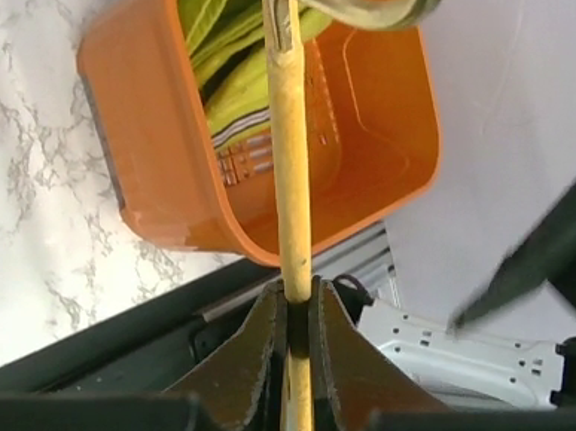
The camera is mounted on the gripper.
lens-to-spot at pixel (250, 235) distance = 60.1 cm.
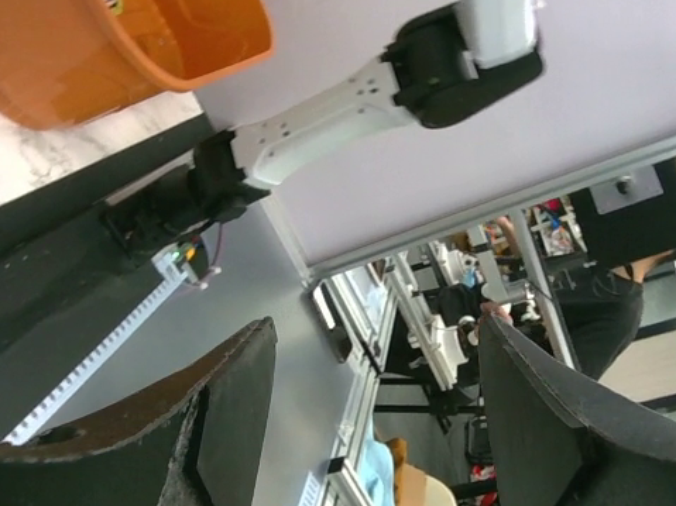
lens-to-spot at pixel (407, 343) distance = 158.9 cm.
